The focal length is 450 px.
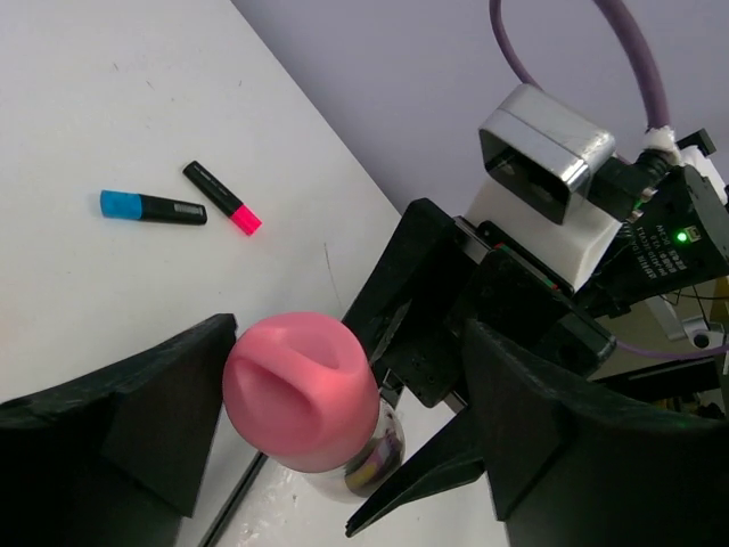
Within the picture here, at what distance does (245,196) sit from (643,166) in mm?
476

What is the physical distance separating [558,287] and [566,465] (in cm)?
13.4

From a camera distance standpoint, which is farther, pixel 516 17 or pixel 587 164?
pixel 516 17

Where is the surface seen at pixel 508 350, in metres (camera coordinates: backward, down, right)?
(-0.110, 0.018, 0.035)

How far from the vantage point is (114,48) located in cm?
50.7

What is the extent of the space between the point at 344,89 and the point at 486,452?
29.32 inches

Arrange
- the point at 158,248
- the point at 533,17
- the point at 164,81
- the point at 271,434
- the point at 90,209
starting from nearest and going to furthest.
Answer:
the point at 271,434 → the point at 90,209 → the point at 158,248 → the point at 164,81 → the point at 533,17

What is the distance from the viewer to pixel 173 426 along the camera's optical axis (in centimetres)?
10.2

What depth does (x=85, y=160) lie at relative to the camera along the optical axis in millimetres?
430

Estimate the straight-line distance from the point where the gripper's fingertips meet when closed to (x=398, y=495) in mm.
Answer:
78

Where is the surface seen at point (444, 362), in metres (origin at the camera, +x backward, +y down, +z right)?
(-0.227, 0.043, 0.041)

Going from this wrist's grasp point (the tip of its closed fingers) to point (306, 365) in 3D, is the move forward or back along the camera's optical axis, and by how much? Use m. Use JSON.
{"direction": "back", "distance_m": 0.024}

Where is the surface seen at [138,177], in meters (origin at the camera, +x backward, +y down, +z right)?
(-0.464, -0.105, -0.236)

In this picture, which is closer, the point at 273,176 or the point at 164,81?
the point at 164,81

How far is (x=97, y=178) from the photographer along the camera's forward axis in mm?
431

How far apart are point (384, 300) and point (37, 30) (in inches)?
19.43

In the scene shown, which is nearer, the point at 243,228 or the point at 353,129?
the point at 243,228

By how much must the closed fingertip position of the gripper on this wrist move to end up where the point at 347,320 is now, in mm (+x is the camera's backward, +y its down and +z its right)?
(-59, 3, -2)

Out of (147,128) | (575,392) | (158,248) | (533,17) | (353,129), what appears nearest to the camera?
(575,392)

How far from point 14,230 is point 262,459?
296mm

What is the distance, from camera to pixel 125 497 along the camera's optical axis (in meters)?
0.082

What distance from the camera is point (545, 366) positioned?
0.100 meters

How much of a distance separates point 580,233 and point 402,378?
120 mm

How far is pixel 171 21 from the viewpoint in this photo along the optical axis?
59.1 cm

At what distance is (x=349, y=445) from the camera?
0.136 meters

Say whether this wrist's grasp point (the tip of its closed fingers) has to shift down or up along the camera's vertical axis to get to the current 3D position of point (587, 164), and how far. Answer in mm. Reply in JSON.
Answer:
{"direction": "up", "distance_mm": 55}

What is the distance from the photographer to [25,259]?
0.361 meters
